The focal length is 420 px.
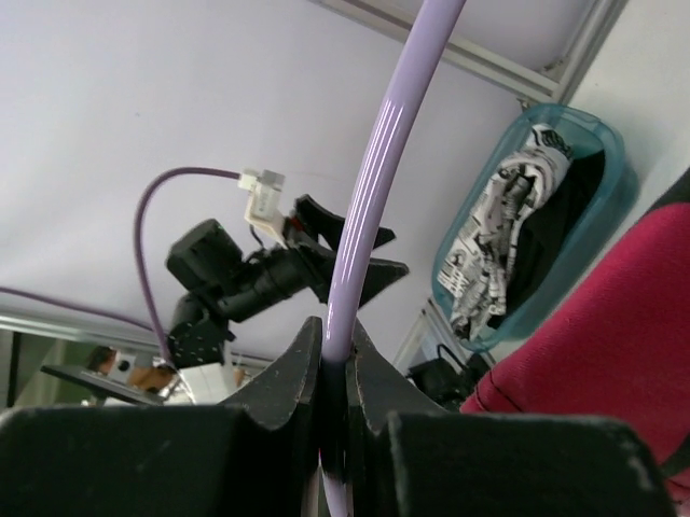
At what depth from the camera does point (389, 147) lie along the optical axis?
0.08 meters

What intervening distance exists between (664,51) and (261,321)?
2.606 ft

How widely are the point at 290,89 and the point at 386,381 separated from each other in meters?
0.66

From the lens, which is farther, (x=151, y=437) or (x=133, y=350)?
(x=133, y=350)

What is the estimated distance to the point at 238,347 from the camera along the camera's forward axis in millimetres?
912

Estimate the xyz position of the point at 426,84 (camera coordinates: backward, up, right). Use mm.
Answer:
(-79, 33, 15)

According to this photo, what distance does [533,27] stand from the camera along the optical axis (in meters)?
0.68

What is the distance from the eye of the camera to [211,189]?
72.9 centimetres

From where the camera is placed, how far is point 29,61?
59.7cm

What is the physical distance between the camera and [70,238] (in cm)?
73.4

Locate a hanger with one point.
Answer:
[372,205]

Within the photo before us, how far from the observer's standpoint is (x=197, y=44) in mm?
616

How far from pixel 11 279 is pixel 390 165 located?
909 millimetres

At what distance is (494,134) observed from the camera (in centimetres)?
75.7

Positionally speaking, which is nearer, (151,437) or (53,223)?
(151,437)

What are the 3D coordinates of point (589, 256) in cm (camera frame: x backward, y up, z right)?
(-56.8, 0.7, 33.1)

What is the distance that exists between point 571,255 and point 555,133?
8.17 inches

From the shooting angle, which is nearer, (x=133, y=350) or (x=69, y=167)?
(x=69, y=167)
